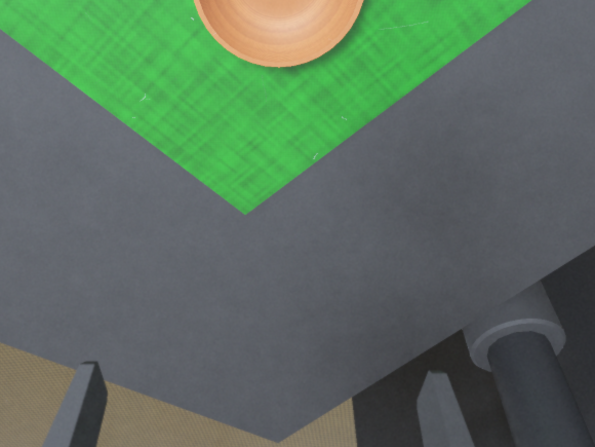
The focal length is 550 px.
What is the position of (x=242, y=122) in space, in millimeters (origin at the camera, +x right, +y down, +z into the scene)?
(-39, -71, 390)

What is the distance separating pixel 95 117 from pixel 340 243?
22.0 centimetres

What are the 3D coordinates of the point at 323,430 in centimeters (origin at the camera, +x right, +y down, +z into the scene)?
(11.1, 88.7, 236.8)

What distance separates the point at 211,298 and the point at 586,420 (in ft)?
1.331

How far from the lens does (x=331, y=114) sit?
0.388 metres

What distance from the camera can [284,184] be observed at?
0.427 m

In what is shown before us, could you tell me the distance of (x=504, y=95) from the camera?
0.384 metres

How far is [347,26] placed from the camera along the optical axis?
1.054ft

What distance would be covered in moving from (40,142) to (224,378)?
0.333 m

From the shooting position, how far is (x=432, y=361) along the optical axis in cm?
78.4

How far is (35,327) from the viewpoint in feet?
1.779

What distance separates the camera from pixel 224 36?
0.325m

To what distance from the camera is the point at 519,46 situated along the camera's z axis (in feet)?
1.186

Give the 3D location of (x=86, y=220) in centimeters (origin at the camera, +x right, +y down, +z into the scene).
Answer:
(-17.4, -0.3, 45.0)

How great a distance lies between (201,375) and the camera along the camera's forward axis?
60.6cm

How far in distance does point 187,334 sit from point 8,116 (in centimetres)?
27.1
